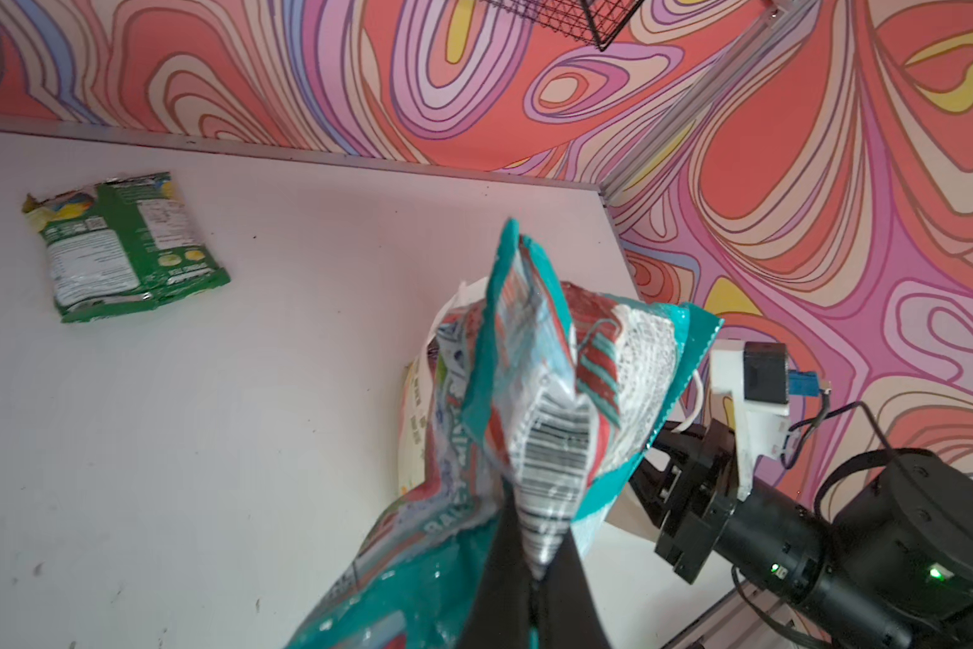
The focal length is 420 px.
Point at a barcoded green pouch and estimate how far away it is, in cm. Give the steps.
Position in the image: (131, 260)
Endpoints: (105, 182), (148, 309)
Size in the image = √((148 - 105)² + (309 - 182)²) = 134 px
True size ≈ 14.1 cm
Distance from the camera = focal length · true size / size in the image = 420 · 14.1 / 134 = 44.2 cm
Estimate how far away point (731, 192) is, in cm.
74.7
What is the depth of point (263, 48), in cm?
50.3
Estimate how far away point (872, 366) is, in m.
0.58
